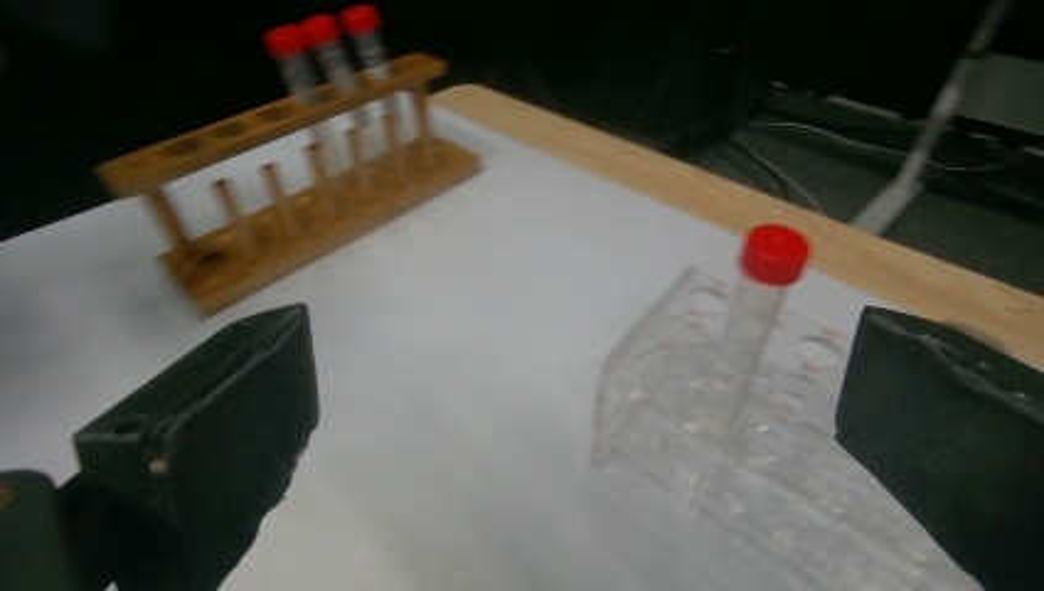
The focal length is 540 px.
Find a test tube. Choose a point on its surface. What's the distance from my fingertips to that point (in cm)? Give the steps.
Where the fingertips would meet: pixel (563, 325), depth: about 11.2 cm
Test tube: pixel (774, 257), depth: about 17.0 cm
Forward = object depth - fingertip depth = 17.0 - 11.2 = 5.8 cm
Right of the fingertips: about 7.2 cm
Down from the fingertips: about -1.8 cm
Distance = sqrt(forward^2 + right^2 + down^2) = sqrt(5.8^2 + 7.2^2 + (-1.8)^2) = 9.4 cm
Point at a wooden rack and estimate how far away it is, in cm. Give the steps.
Pixel: (230, 262)
Edge pixels: (266, 107), (319, 255)
Apparent size = sqrt((319 - 266)^2 + (255 - 107)^2) = 157 px
Physical size: about 10.4 cm
Depth = focal length * physical size / apparent size = 540 * 10.4 / 157 = 35.8 cm
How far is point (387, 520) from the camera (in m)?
0.240
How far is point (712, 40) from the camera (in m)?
1.400
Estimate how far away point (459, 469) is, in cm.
25.8
